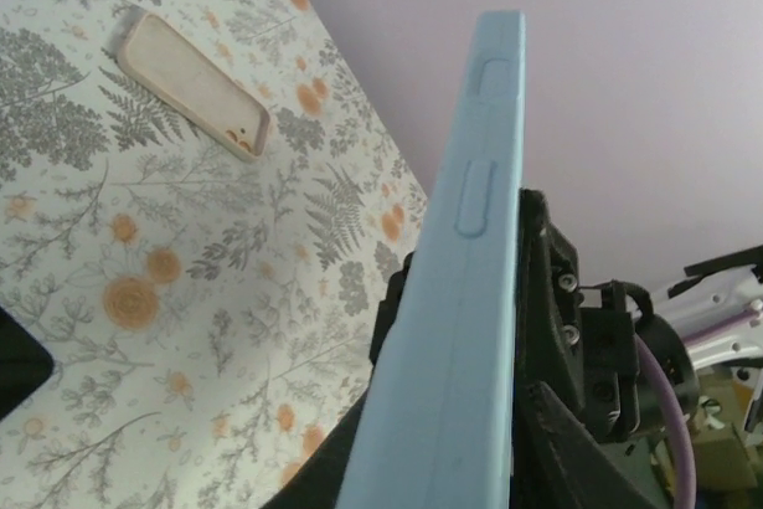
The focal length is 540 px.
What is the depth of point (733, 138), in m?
0.798
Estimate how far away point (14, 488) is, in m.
0.285
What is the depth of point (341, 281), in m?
0.597
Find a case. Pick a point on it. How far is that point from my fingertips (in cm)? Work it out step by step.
Where the fingertips would meet: pixel (459, 411), depth ≈ 9.5 cm
Case: pixel (194, 86), depth ≈ 50.1 cm
Ahead = object depth - fingertip depth = 50.1 - 9.5 = 40.6 cm
Right of the fingertips ≈ -24.1 cm
Down from the fingertips ≈ -15.7 cm
Total distance = √(ahead² + right² + down²) = √(40.6² + (-24.1)² + (-15.7)²) = 49.8 cm
